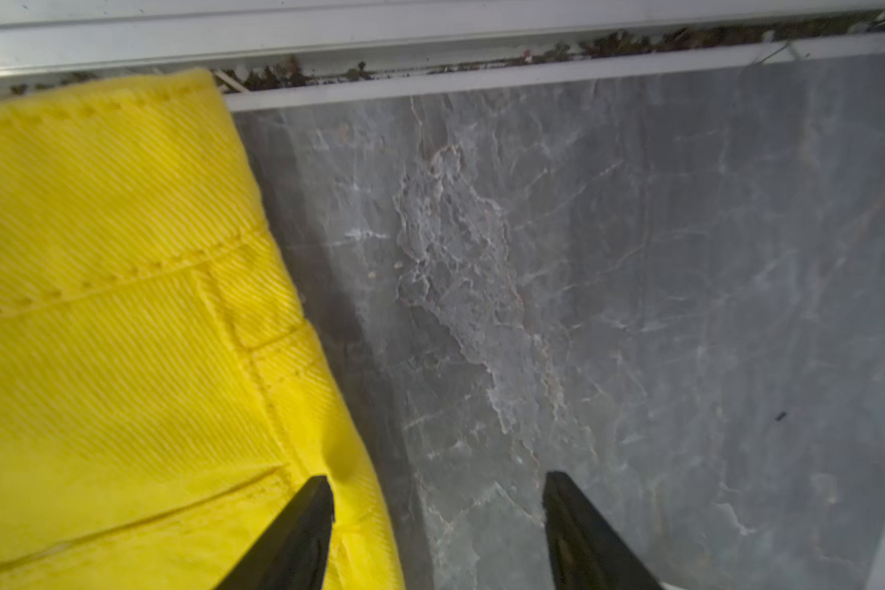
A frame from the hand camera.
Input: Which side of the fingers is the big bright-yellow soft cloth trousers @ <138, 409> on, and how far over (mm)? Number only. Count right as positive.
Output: -73
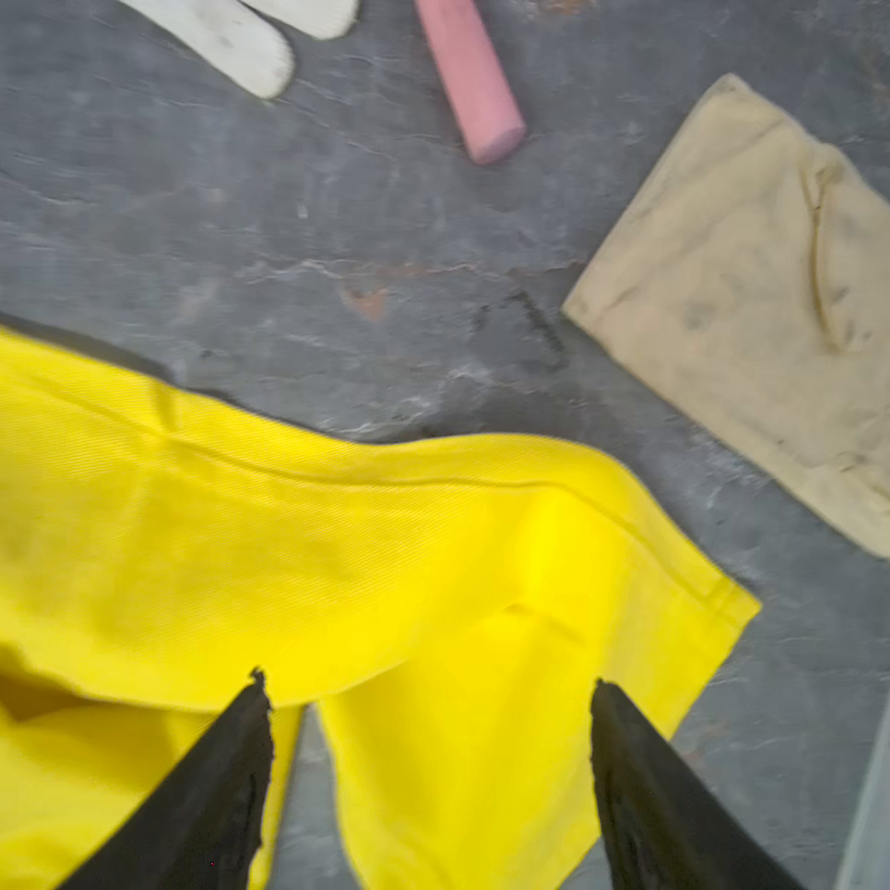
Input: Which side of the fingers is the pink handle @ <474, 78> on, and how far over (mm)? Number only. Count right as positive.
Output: 18
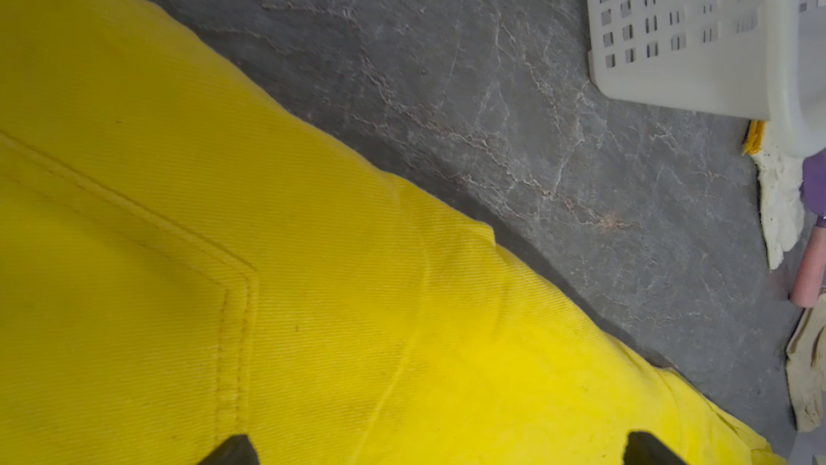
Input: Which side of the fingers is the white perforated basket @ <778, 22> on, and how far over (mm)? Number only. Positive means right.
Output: 120
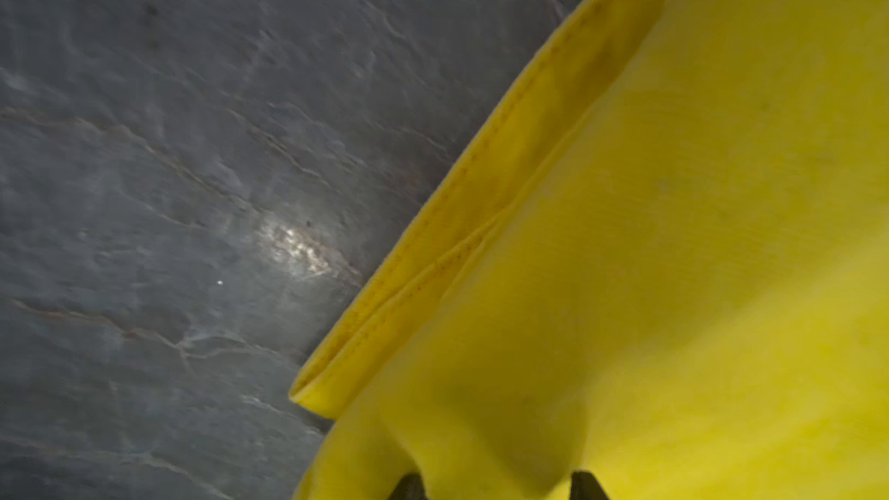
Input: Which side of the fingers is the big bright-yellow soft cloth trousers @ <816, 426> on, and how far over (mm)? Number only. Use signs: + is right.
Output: 94
